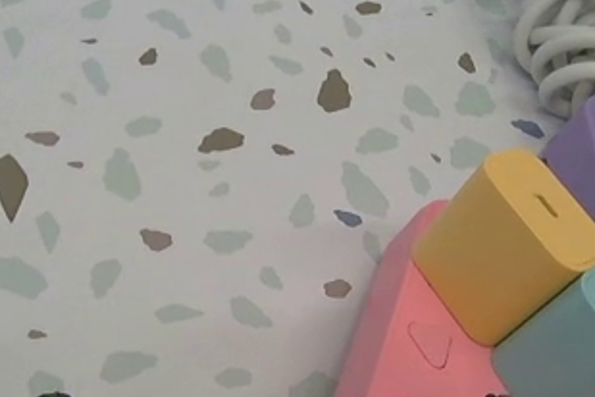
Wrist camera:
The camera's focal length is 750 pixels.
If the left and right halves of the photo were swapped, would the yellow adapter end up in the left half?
Yes
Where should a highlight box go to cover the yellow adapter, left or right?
Right
